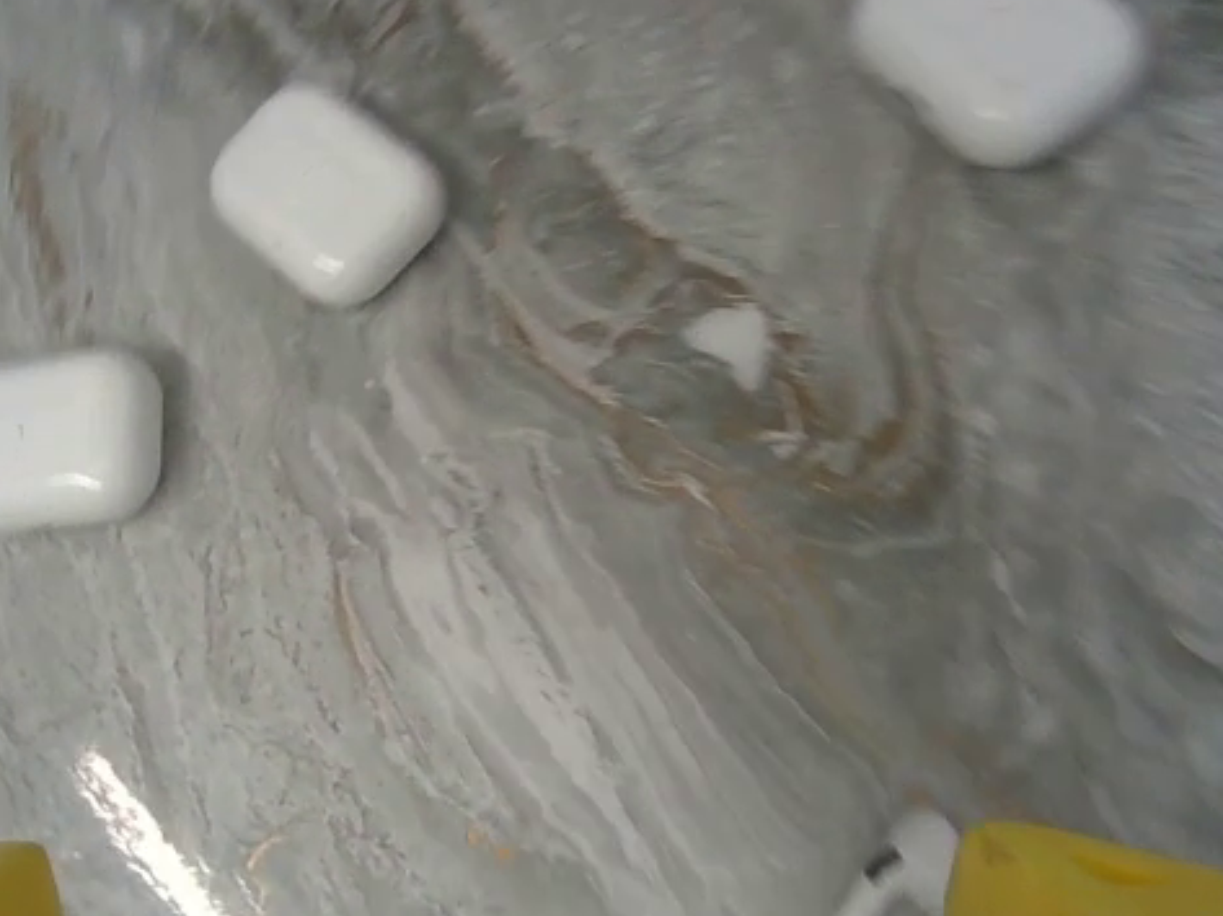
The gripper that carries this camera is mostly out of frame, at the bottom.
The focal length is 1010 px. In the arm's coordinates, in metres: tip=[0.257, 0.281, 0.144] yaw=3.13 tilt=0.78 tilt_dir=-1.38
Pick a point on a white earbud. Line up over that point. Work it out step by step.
White earbud: at (911, 870)
Spot straight below the gripper: (622, 848)
Offset right in the picture ≈ 0.055 m
Offset up in the picture ≈ -0.004 m
Picture right, in the arm's axes = (cos(yaw), sin(yaw)) = (cos(3.13), sin(3.13)) = (-1.000, 0.012)
Picture up, in the arm's axes = (-sin(yaw), cos(yaw)) = (-0.012, -1.000)
Move = offset right × picture right + offset up × picture up = 0.055 × (-1.000, 0.012) + (-0.004) × (-0.012, -1.000) = (-0.055, 0.005) m
Goal = tip + move = (0.257, 0.281) + (-0.055, 0.005) = (0.202, 0.286) m
Length of the move = √((-0.055)² + 0.005²) = 0.055 m
Lined up to begin with (within 0.02 m)? 0.055 ≥ 0.02, so no
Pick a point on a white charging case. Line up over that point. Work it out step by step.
White charging case: at (50, 443)
Spot straight below the gripper: (622, 848)
Offset right in the picture ≈ -0.132 m
Offset up in the picture ≈ 0.095 m
Picture right, in the arm's axes = (cos(yaw), sin(yaw)) = (cos(3.13), sin(3.13)) = (-1.000, 0.012)
Picture up, in the arm's axes = (-sin(yaw), cos(yaw)) = (-0.012, -1.000)
Move = offset right × picture right + offset up × picture up = -0.132 × (-1.000, 0.012) + 0.095 × (-0.012, -1.000) = (0.131, -0.097) m
Goal = tip + move = (0.257, 0.281) + (0.131, -0.097) = (0.388, 0.184) m
Length of the move = √(0.131² + (-0.097)²) = 0.163 m
Lined up to begin with (within 0.02 m)? 0.163 ≥ 0.02, so no
